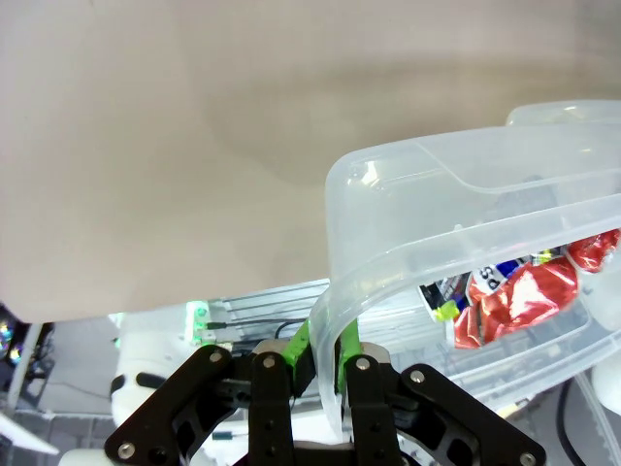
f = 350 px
Could you check if the point at (430, 58) is closer to the camera than 60 centimetres? Return a boolean.
True

depth from camera for the point at (64, 425)
(in centimeters) Round it. Say it as you would aloud.
Two hundred forty-eight centimetres.

Say the depth of the point at (512, 55). (in centimeters) Round it. Say it as you would aloud.
Twenty-five centimetres.

What's the distance from my viewpoint to the point at (569, 82) in centimeters? Round it. Say it as you would aloud.
Twenty-seven centimetres.

Quick one: depth of the point at (433, 132) in centimeters? Round it. Say it as you would aloud.
Thirty centimetres.

